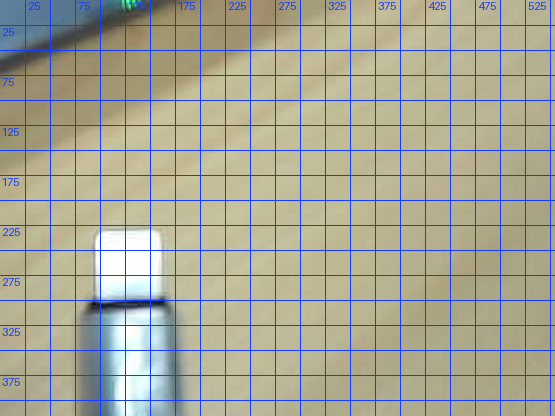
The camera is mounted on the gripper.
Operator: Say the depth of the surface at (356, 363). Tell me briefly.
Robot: It's 21.6 centimetres away.
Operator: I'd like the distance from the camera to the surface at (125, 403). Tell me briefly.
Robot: 8.4 centimetres or so.
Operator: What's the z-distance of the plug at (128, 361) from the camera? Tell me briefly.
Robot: 8.4 centimetres.
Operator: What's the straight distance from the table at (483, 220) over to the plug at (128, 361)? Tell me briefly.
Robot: It comes to 19.2 centimetres.
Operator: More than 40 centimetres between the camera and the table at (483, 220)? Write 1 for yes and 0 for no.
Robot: 0
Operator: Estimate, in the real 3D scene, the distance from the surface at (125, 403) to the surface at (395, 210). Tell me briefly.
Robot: It's about 16.7 centimetres.
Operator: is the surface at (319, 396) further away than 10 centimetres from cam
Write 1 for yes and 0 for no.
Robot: 1
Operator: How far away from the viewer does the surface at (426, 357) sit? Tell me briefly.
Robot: Somewhere near 22.9 centimetres.
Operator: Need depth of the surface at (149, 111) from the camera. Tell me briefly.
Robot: 21.2 centimetres.
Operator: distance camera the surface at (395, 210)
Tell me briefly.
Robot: 24.3 centimetres or so.
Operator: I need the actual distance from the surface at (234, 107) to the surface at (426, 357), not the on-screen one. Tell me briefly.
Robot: Best guess: 8.3 centimetres.
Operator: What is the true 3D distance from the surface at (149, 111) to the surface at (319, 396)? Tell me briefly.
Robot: Approximately 8.0 centimetres.
